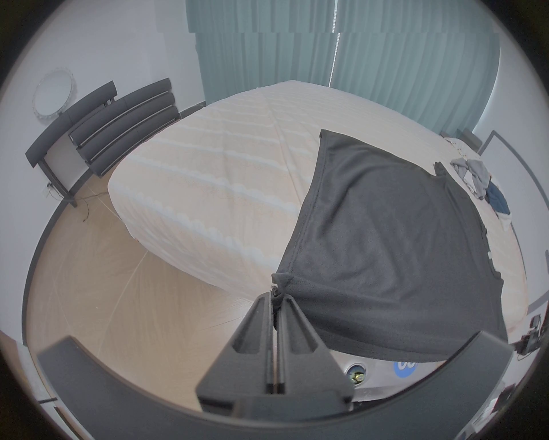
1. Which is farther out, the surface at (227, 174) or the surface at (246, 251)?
surface at (227, 174)
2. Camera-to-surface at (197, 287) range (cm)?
51.6
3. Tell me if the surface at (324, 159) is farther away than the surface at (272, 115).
no
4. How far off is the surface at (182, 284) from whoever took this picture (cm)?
51.8
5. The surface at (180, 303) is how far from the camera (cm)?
47.5
